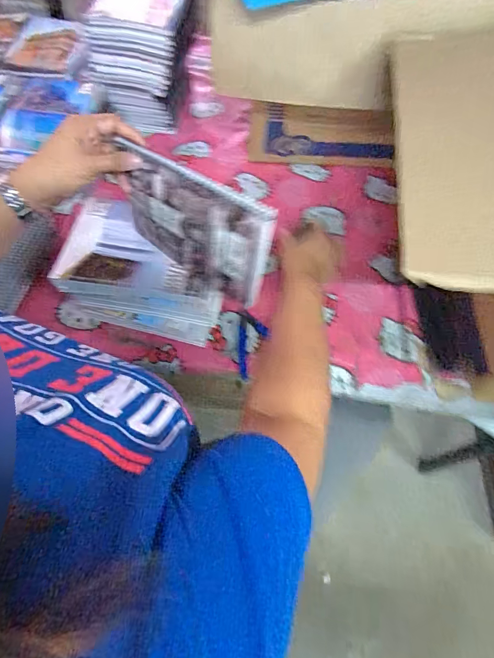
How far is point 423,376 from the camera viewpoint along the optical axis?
601 mm

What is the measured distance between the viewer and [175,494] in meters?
0.229

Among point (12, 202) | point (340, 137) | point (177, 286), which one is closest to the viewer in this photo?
point (12, 202)

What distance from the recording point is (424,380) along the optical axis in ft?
1.959

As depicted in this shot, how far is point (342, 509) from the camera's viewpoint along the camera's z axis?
3.967 feet

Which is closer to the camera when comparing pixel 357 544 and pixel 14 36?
pixel 14 36

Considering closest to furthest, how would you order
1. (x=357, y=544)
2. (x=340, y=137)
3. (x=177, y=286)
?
(x=177, y=286) < (x=340, y=137) < (x=357, y=544)

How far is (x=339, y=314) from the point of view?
0.649 meters

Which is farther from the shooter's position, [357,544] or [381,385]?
[357,544]

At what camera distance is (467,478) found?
1149 millimetres

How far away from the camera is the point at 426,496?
46.02 inches

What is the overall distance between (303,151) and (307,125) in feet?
0.206

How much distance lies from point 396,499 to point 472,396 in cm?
72.3

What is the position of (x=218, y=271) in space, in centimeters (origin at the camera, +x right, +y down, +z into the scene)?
(-3.4, -7.4, 47.0)

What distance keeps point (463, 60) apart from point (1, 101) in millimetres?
787

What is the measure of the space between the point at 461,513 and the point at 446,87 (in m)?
1.050

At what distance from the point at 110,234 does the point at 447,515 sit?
3.721ft

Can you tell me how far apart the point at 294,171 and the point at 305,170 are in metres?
0.023

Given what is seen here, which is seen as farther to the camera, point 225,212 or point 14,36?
point 14,36

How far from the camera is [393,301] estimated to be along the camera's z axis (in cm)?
65.8

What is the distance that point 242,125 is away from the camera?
832 millimetres

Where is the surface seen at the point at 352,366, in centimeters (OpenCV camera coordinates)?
(15.7, 5.0, 61.2)

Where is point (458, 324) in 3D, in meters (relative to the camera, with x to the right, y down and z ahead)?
(0.317, -0.014, 0.615)
